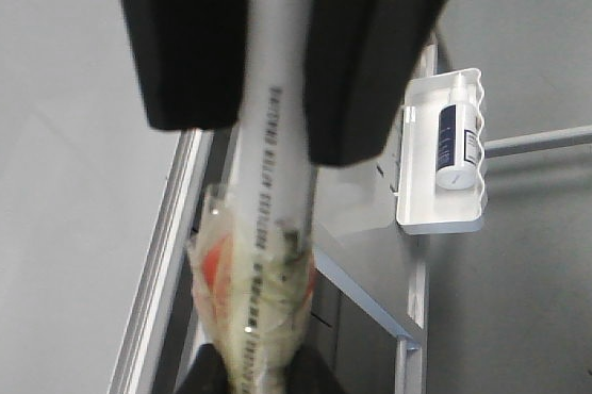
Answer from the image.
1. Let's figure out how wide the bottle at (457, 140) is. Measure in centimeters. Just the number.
3.8
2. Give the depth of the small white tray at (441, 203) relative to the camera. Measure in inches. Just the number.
21.8
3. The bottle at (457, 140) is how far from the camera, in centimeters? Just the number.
55.1
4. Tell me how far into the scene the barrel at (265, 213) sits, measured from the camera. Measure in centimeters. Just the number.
8.7
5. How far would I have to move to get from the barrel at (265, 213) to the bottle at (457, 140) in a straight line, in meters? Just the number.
0.515
